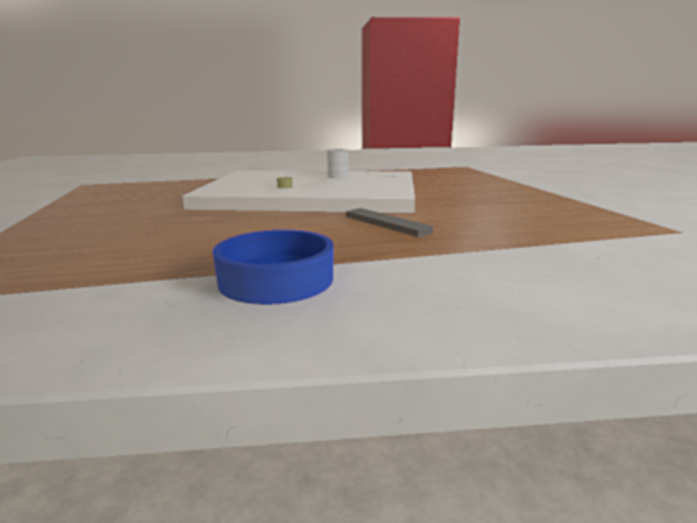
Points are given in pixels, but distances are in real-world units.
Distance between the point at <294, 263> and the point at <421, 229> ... 6 inches
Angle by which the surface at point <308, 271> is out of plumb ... 2°
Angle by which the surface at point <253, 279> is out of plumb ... 2°
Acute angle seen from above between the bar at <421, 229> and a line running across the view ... 49°
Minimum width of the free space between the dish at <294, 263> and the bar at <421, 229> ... 4 inches
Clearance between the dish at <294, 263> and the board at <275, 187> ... 5 inches
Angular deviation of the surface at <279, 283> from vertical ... 2°
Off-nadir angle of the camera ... 70°
